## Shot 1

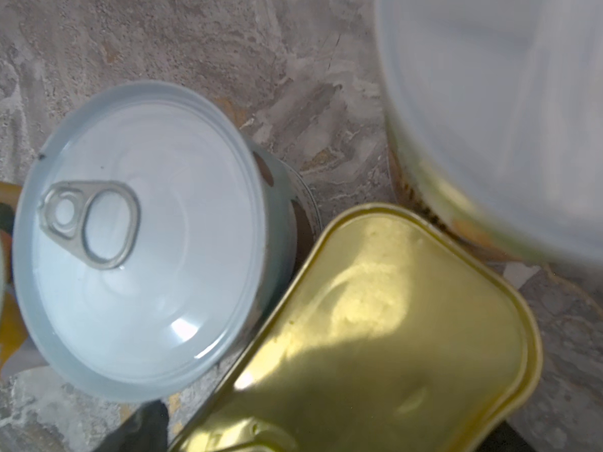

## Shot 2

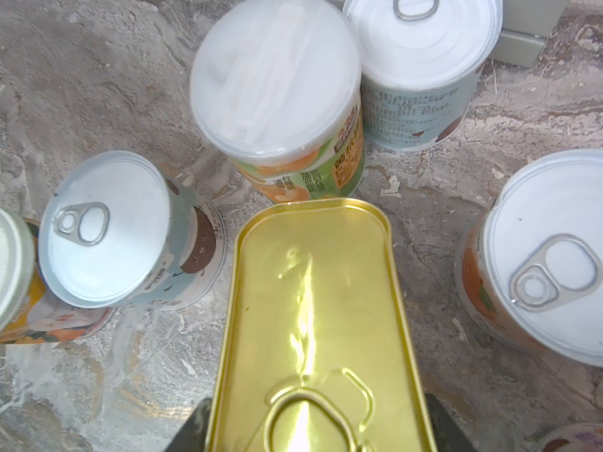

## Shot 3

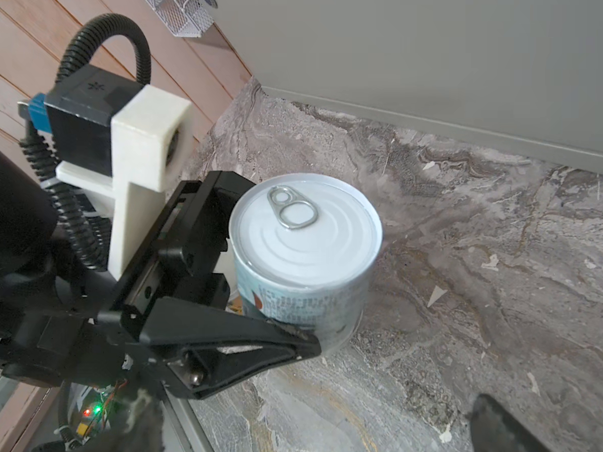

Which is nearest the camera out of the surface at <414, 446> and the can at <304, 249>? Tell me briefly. I'd say the can at <304, 249>.
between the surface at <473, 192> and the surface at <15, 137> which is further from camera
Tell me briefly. the surface at <15, 137>
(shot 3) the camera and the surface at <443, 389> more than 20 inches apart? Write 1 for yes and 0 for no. 0
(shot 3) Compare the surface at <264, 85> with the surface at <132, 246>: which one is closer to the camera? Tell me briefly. The surface at <132, 246>, it seems.
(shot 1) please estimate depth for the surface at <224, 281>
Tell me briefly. Depth: 3.1 inches.
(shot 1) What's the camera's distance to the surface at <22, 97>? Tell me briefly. Looks like 7.4 inches.
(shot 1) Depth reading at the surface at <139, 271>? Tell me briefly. 3.4 inches or so.
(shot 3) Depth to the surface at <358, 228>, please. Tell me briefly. 6.5 inches, roughly.
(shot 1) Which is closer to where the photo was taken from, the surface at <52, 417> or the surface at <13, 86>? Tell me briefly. The surface at <52, 417> is nearer.
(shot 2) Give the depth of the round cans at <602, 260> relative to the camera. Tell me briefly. Its depth is about 4.8 inches.
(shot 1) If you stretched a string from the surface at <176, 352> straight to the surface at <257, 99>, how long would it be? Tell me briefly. I get 4.2 inches.
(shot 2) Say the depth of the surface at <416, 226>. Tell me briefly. I'd estimate 7.8 inches.
